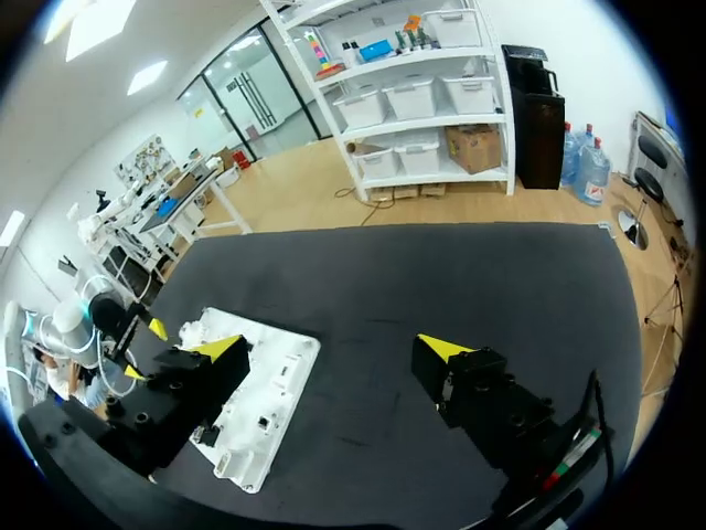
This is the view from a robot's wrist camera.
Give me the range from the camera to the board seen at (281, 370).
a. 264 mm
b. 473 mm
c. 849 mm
a
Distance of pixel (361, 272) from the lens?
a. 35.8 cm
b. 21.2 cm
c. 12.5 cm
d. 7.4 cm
a
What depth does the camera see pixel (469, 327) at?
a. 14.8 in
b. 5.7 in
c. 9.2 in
c
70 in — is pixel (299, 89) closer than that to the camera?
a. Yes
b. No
b
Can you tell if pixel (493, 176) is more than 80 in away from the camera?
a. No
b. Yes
a
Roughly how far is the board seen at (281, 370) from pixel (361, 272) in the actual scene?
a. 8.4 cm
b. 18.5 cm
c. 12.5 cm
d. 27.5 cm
b
